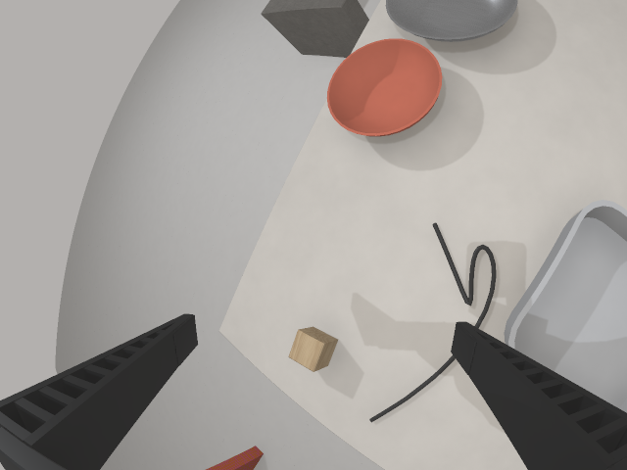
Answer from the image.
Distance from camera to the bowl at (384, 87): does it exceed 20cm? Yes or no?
Yes
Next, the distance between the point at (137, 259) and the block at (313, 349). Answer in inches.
Roughly 94.0in
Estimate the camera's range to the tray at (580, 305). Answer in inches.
Roughly 8.0in
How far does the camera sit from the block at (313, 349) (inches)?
Roughly 12.1in
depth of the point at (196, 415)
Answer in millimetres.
Roughly 1606mm
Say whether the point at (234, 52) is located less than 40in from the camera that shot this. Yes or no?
No
